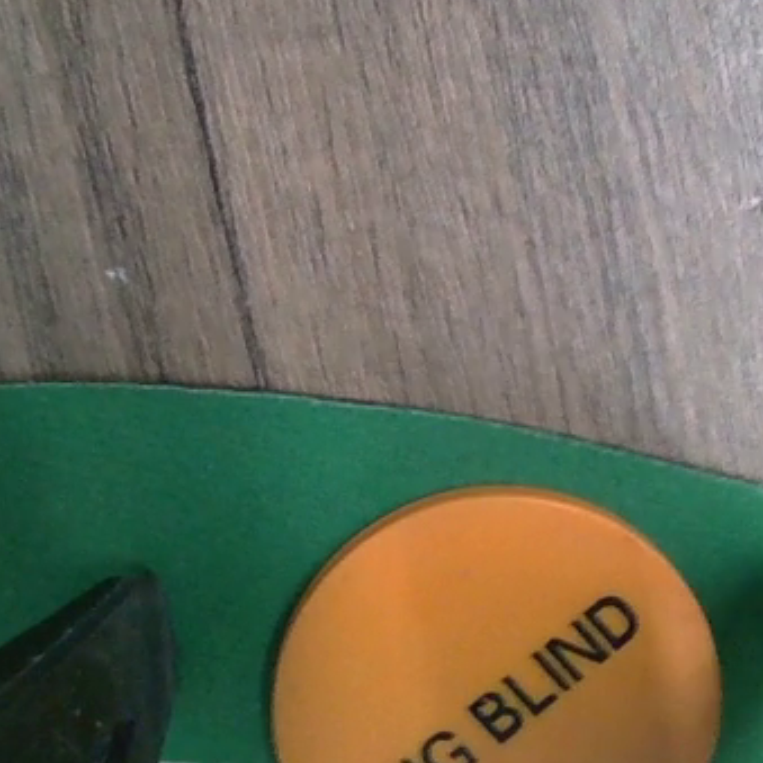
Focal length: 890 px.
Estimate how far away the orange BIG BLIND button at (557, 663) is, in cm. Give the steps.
Actual size ≈ 4.8 cm
Edge pixels: (275, 663), (719, 663)
Size in pixels = 719 - 275 = 444 px
Depth = focal length * actual size / size in pixels = 890 * 4.8 / 444 = 9.6 cm
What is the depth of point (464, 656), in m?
0.09
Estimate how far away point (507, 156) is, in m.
0.09
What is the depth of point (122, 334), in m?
0.09
